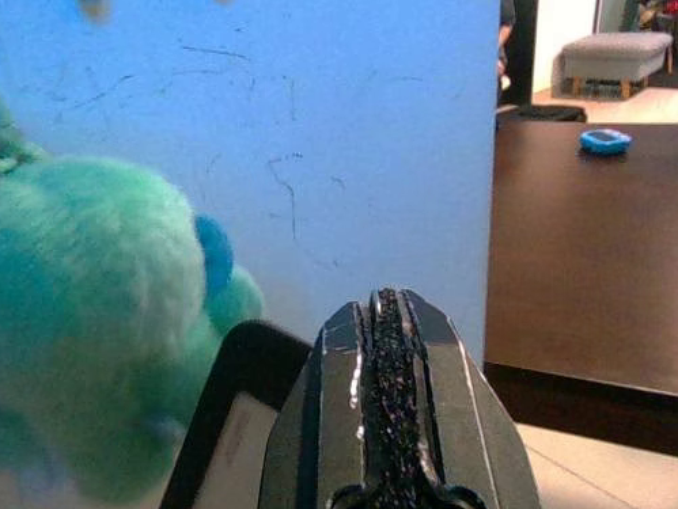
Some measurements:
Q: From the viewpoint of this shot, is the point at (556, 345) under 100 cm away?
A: yes
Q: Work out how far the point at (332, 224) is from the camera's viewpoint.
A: about 23.8 cm
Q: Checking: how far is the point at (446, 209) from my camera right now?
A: about 30.2 cm
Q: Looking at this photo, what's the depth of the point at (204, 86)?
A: about 17.5 cm
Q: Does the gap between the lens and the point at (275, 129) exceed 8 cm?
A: yes
